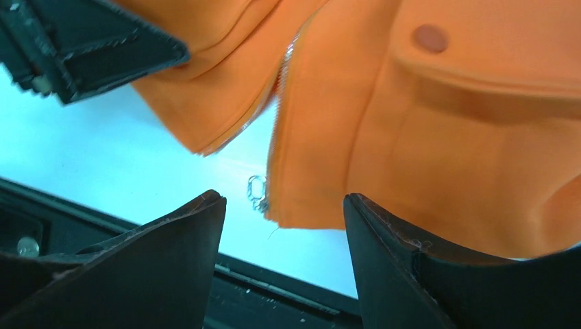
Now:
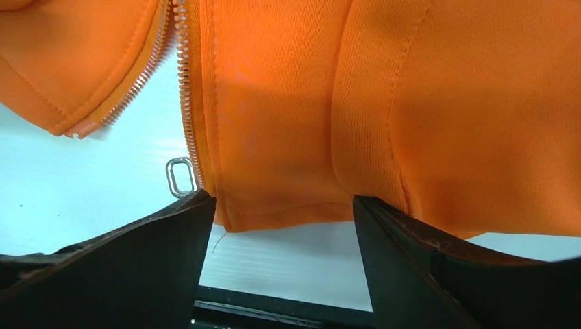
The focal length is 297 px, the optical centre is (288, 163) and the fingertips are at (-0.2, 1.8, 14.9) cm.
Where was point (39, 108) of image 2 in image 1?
[186, 136]
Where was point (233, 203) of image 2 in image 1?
[285, 208]
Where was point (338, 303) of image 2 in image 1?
[353, 295]
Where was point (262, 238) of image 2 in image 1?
[302, 236]
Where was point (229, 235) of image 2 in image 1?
[280, 230]
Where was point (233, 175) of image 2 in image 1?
[289, 189]
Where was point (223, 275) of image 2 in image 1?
[272, 259]
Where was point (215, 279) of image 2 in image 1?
[266, 262]
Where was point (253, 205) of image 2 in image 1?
[298, 211]
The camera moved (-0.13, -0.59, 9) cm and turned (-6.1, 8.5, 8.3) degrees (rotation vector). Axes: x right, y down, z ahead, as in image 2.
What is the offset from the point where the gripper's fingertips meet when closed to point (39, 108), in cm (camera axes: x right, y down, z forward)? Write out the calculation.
Same point in image 1: (186, 136)
Lens distortion: small
Corrected for the turn = (186, 136) rotated by (6.1, -8.5, -8.3) degrees = (126, 121)
Shift in x = 126 − 39 = 87 px
Pixels from centre = 126 − 288 = -162 px
Depth = (focal length × move right − pixels from centre × move ahead) / shift = (297 × (-0.13) − (-162) × 9) / 87 = (-38.61 − (-1458)) / 87 = 1419.39 / 87 = 16.3 cm
Right of the camera ≈ -13.9 cm
Down from the camera ≈ -3.0 cm
From the fingertips = (right, down, depth) − fingertips = (-13.9, -3.0, 16.3) − (-0.2, 1.8, 14.9) = (-13.7, -4.8, 1.4) cm
Would closing now pinch that exact spot? no
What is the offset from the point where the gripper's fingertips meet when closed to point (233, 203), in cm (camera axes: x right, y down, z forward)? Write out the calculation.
Same point in image 1: (285, 208)
Lens distortion: too large to triangulate
Estimated depth ≈ 14.5 cm
Right of the camera = (x − centre x) × depth / focal length = (233 − 288) × 14.5 / 297 = -2.7 cm
Down from the camera = (y − centre y) × depth / focal length = (203 − 163) × 14.5 / 297 = 2.0 cm
From the fingertips = (right, down, depth) − fingertips = (-2.7, 2.0, 14.5) − (-0.2, 1.8, 14.9) = (-2.5, 0.2, -0.4) cm
Would closing now pinch that exact spot? maybe
